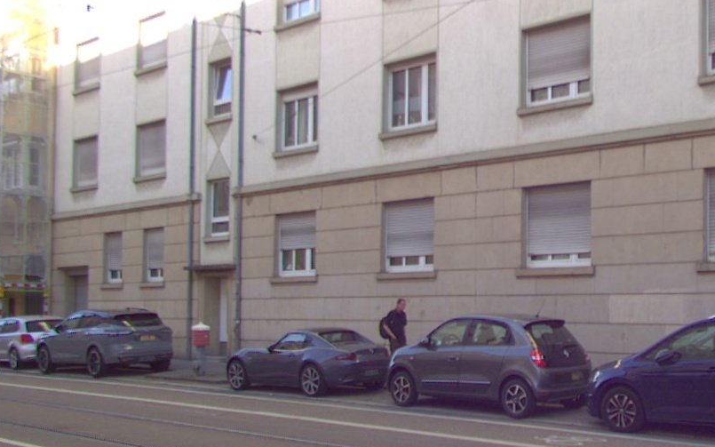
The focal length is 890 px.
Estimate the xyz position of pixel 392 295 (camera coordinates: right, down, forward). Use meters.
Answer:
(0.84, 1.62, 20.60)

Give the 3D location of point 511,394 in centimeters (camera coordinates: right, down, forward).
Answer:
(230, 249, 1305)

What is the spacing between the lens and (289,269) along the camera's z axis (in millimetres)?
24108

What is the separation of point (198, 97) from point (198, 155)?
1.65 meters

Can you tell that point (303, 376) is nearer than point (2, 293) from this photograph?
Yes

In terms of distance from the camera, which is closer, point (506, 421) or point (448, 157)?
point (506, 421)

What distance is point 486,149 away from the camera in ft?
61.7

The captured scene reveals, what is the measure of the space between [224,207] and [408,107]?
8.75 metres

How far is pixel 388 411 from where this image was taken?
49.0ft

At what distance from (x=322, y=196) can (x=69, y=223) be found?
44.0 feet

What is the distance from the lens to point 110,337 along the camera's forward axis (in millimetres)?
22262

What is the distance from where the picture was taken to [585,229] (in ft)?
55.5

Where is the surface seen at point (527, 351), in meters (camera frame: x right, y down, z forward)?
(2.54, 1.86, 13.08)

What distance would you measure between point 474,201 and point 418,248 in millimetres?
2092

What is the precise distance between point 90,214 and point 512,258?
17955 mm

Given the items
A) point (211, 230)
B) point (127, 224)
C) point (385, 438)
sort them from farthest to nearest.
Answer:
point (127, 224)
point (211, 230)
point (385, 438)

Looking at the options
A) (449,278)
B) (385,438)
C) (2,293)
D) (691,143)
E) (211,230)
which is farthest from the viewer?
(2,293)

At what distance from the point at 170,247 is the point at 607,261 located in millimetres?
15479

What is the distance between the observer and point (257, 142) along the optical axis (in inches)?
985

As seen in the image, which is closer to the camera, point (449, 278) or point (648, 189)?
point (648, 189)

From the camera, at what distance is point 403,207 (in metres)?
20.8

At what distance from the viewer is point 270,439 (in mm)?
10964

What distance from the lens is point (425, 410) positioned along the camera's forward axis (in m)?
14.5
